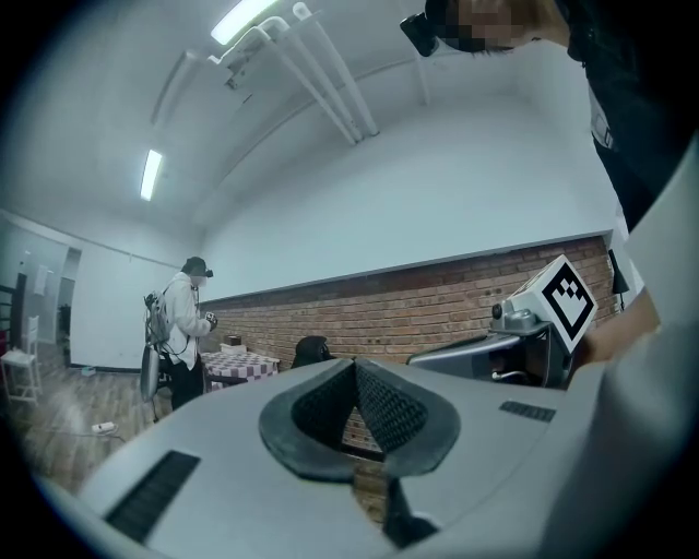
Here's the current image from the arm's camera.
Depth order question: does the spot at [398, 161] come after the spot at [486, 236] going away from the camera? Yes
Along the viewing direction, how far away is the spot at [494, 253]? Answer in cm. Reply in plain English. That's 85 centimetres.
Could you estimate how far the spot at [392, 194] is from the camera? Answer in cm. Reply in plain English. Roughly 110 centimetres.
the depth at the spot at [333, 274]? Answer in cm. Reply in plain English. Approximately 119 centimetres.
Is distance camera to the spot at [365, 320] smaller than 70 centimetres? No
